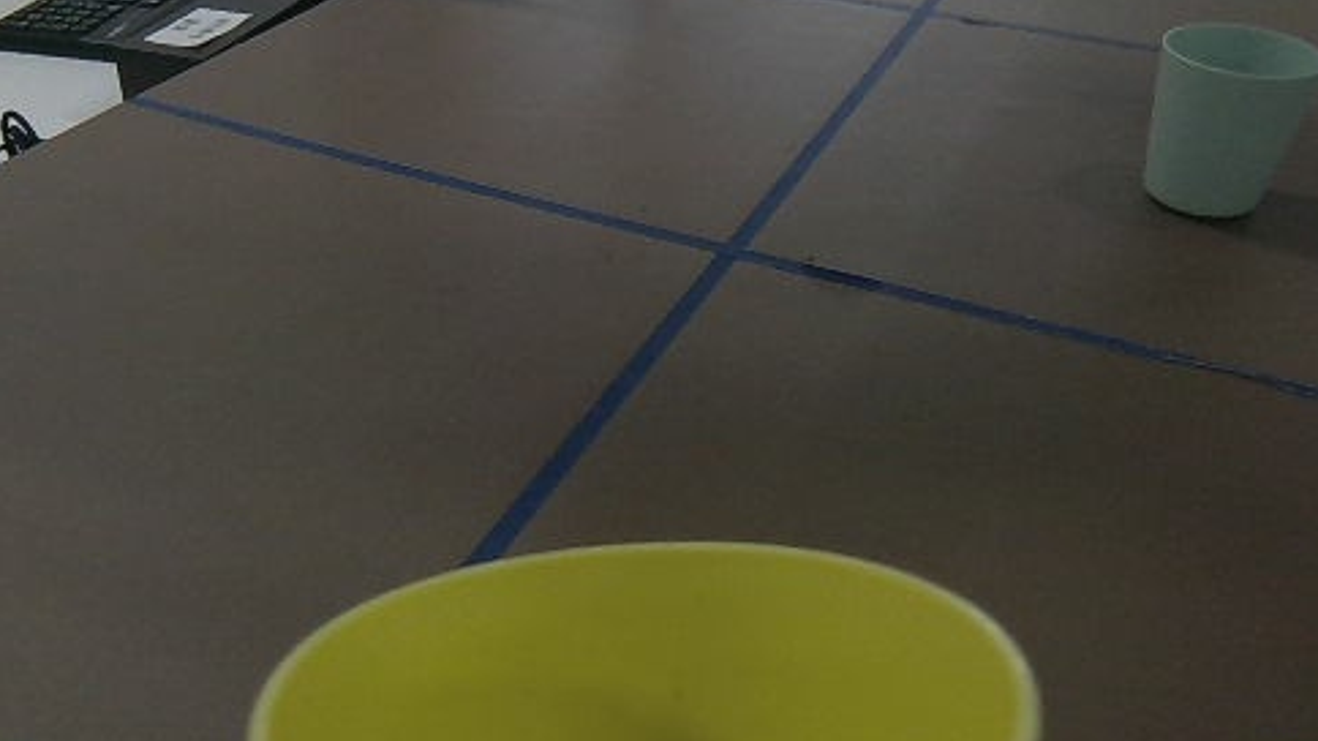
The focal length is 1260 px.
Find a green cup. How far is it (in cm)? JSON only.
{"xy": [1232, 96], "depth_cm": 62.2}
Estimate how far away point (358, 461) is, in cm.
49.6
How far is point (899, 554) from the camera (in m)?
0.46
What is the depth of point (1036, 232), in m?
0.65
